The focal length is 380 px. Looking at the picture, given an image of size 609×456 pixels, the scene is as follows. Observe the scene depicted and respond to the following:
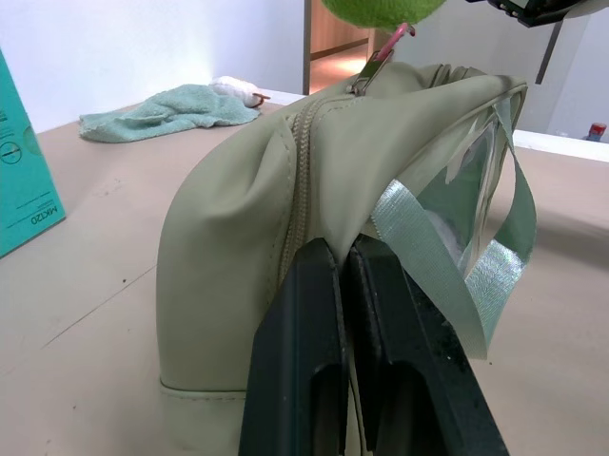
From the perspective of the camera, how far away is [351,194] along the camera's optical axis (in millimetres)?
93

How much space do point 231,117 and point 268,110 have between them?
0.099 metres

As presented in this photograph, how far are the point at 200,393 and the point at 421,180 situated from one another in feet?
0.321

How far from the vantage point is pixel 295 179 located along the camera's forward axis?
10.5 centimetres

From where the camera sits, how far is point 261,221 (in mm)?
104

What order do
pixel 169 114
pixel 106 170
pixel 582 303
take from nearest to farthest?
pixel 582 303 < pixel 106 170 < pixel 169 114

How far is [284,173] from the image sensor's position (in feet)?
0.342

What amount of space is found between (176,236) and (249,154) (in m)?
0.032

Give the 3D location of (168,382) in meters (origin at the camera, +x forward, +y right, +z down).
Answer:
(0.116, -0.043, 0.049)

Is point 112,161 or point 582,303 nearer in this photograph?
point 582,303

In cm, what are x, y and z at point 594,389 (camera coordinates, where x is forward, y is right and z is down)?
(21.4, 16.6, 9.6)

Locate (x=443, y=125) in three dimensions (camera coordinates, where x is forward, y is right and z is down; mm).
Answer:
(129, 48, -34)

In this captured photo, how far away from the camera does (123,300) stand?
0.880ft

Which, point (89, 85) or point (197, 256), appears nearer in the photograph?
point (197, 256)

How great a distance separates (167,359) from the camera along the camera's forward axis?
4.50 inches

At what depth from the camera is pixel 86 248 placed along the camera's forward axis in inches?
12.63

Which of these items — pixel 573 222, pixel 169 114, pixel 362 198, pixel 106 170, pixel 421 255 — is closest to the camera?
pixel 362 198

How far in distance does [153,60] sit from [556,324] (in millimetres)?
758

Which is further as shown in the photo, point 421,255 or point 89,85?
point 89,85

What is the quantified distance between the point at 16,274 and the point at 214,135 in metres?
0.336

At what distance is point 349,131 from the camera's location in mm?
108

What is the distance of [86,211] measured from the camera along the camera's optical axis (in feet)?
1.219

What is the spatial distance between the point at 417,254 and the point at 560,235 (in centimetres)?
31.7
